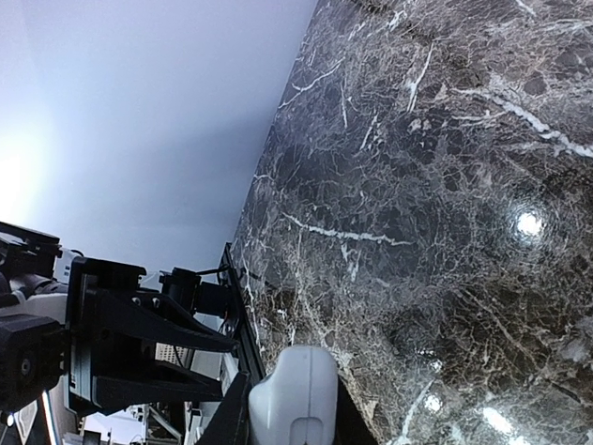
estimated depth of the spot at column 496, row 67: 0.171 m
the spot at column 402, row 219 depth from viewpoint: 0.236 m
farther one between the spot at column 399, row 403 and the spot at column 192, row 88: the spot at column 192, row 88
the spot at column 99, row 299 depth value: 0.148 m
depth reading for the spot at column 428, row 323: 0.186 m
